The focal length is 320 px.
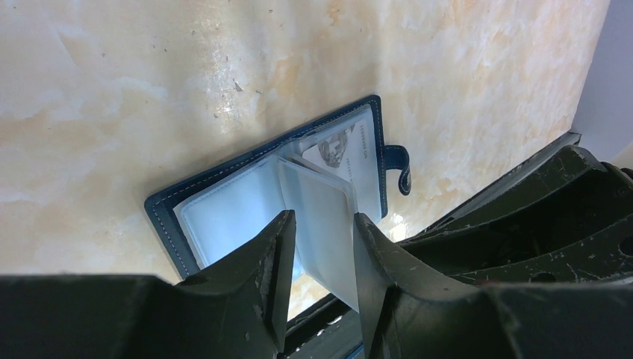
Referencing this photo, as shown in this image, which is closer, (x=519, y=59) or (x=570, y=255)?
(x=570, y=255)

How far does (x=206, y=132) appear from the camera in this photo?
157 millimetres

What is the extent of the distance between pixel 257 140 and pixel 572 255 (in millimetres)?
156

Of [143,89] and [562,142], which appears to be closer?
[143,89]

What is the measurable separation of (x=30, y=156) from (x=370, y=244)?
0.421 feet

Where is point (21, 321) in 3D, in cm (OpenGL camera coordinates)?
(-2.9, -1.4, -3.1)

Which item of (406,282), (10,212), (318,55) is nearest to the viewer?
(406,282)

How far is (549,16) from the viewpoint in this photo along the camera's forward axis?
0.353 m

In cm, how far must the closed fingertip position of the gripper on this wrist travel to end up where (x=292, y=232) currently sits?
1.7

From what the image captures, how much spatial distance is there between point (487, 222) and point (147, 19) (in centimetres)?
18.3

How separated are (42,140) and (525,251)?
0.231 m

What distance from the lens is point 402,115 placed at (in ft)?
0.813

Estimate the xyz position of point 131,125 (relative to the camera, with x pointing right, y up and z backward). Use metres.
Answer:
(-0.081, 0.023, -0.136)

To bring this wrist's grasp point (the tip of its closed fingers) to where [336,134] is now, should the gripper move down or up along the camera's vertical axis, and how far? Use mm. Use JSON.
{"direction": "up", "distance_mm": 47}

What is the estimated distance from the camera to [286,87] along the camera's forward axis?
177 millimetres

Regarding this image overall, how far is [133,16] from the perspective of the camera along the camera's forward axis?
12.4cm

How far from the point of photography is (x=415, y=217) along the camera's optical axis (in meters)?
0.314

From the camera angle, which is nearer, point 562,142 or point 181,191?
point 181,191

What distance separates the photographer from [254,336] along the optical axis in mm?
67

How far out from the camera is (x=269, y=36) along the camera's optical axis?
0.161m

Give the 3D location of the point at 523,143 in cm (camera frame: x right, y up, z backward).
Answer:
(27.2, 4.8, -43.1)

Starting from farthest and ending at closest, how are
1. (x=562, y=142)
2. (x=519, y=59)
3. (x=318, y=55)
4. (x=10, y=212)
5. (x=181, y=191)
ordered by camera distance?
(x=562, y=142)
(x=519, y=59)
(x=318, y=55)
(x=181, y=191)
(x=10, y=212)

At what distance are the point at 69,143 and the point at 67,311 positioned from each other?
0.122 m

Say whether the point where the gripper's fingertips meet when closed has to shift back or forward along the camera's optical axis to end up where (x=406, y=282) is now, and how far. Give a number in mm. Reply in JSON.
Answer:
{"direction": "back", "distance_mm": 77}

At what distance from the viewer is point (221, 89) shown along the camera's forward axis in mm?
155

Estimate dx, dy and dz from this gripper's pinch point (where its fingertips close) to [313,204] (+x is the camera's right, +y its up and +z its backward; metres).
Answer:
(-0.004, 0.007, -0.013)

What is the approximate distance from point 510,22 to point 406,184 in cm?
18.9
